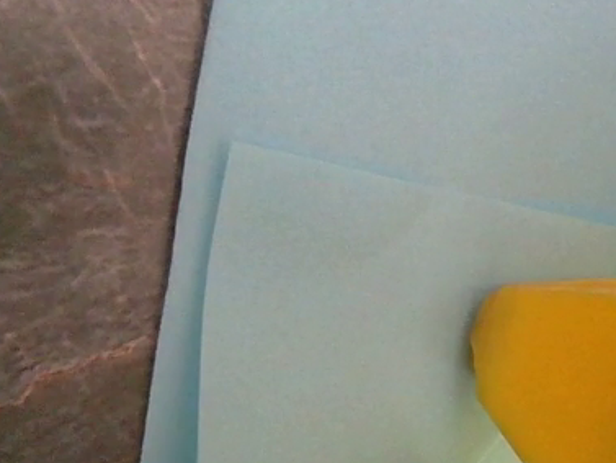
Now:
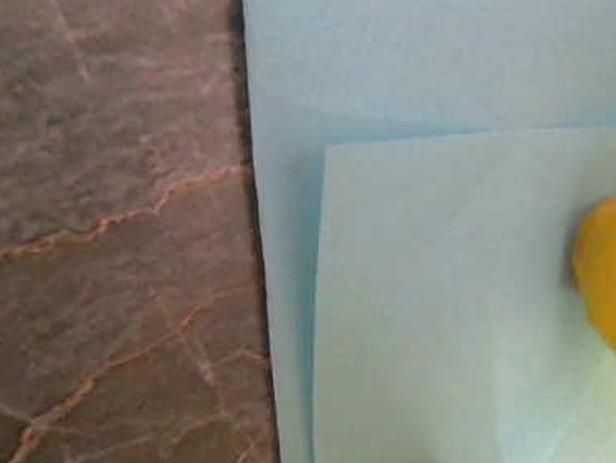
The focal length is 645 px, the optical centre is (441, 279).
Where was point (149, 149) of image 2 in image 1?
[14, 345]
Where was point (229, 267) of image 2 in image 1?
[98, 446]
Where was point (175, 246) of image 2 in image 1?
[41, 432]
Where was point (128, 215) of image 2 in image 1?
out of view
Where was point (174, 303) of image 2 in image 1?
out of view
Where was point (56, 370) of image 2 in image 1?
out of view
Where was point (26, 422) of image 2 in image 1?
out of view
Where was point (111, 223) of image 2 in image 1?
out of view
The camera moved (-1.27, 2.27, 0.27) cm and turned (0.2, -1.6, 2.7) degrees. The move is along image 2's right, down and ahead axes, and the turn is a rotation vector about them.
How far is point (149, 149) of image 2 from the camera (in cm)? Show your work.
In image 1: (14, 345)
Lens distortion: small
Corrected for the turn = (14, 345) rotated by (-0.2, 1.6, -2.7) degrees = (43, 365)
Shift in y = 365 - 149 = 216 px
Pixels from centre = 365 - 279 = 86 px
Depth = (focal length * move down - pixels from centre * move ahead) / shift = (645 * 2.27 - 86 * 0.27) / 216 = (1464.15 - 23.22) / 216 = 1440.93 / 216 = 6.7 cm
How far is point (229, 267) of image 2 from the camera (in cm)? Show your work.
In image 1: (98, 446)
Lens distortion: small
Corrected for the turn = (98, 446) rotated by (-0.2, 1.6, -2.7) degrees = (129, 461)
Shift in y = 461 - 267 = 194 px
Pixels from centre = 461 - 279 = 182 px
Depth = (focal length * move down - pixels from centre * move ahead) / shift = (645 * 2.27 - 182 * 0.27) / 194 = (1464.15 - 49.14) / 194 = 1415.01 / 194 = 7.3 cm
